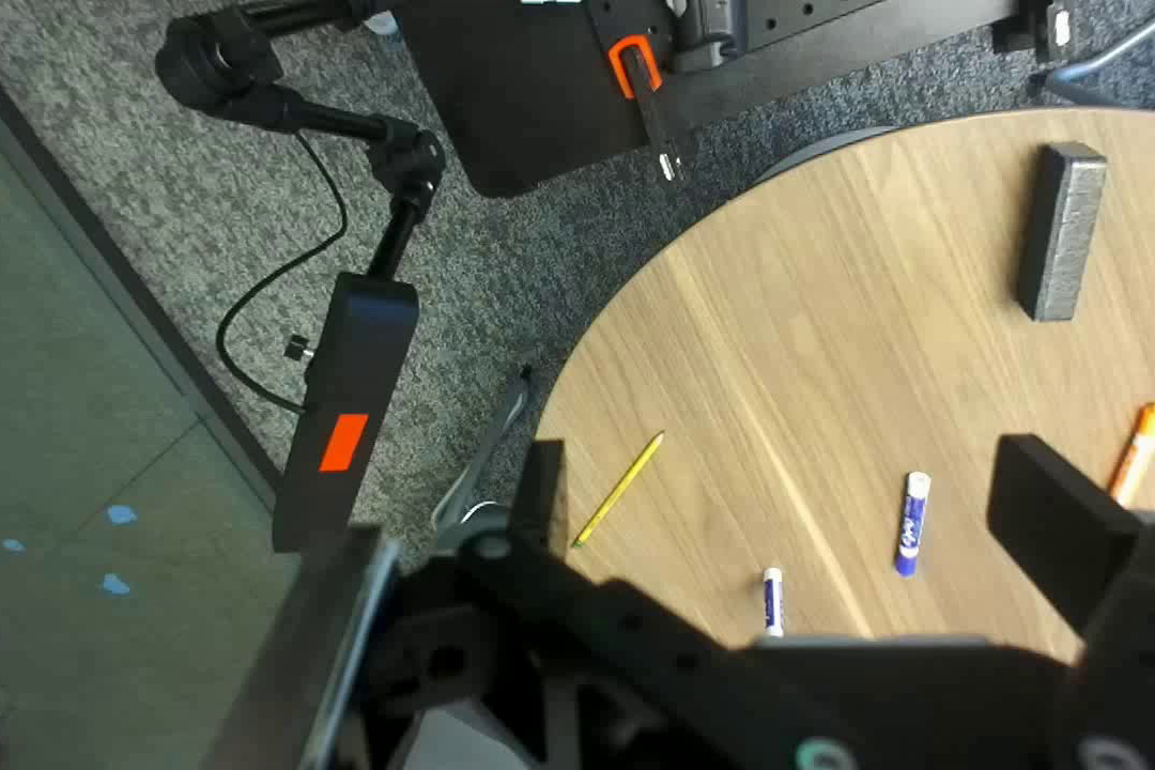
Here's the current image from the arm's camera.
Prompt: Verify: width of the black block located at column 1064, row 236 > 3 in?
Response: no

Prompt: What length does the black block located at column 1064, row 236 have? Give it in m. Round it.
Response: around 0.14 m

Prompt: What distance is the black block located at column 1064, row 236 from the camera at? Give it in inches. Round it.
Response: around 24 in

